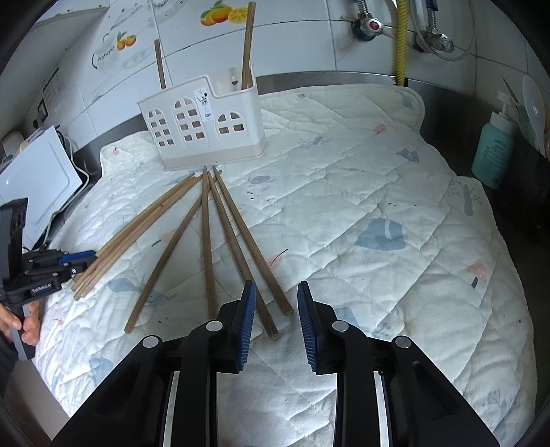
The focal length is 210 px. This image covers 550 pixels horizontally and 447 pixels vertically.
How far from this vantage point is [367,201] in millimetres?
198

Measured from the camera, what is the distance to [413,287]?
5.00 inches

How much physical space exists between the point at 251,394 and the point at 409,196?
22.8cm

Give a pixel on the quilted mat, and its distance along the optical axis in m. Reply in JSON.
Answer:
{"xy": [378, 224], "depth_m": 0.173}

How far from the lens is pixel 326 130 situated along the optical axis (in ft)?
1.10

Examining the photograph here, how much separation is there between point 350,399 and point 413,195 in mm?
215

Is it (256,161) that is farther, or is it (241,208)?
(256,161)

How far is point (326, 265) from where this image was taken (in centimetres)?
15.6

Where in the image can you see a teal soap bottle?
(493, 151)

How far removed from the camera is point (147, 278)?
173 mm

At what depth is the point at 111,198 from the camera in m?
0.32

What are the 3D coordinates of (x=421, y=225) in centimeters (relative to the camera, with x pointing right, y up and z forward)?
(13.6, 0.8, 16.1)

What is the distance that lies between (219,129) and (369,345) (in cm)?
30.2

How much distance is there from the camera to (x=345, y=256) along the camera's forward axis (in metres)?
0.16

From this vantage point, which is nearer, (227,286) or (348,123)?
(227,286)

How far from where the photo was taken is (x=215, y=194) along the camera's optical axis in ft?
0.79

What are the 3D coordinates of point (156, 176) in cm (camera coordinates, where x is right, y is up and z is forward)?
(-21.2, 10.3, 32.9)

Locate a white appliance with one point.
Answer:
[31,179]

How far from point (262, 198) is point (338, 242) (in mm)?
99

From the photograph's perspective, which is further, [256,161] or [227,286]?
[256,161]
